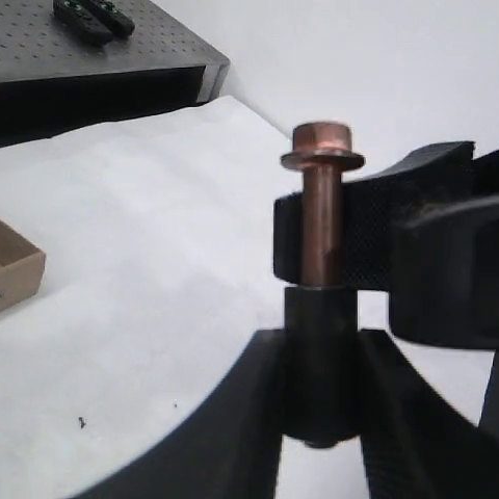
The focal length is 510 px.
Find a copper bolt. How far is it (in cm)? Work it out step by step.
Position in the image: (320, 155)
Opposite edges: (316, 123), (340, 268)
Apparent span = √((340 - 316)² + (268 - 123)²) = 147 px
Physical span ≈ 3.2 cm
Depth = focal length × physical span / apparent span = 510 × 3.2 / 147 = 11.1 cm
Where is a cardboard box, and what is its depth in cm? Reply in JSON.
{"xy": [14, 269], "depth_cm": 39.5}
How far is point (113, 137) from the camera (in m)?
0.663
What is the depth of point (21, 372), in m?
0.388
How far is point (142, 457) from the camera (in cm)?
6.8
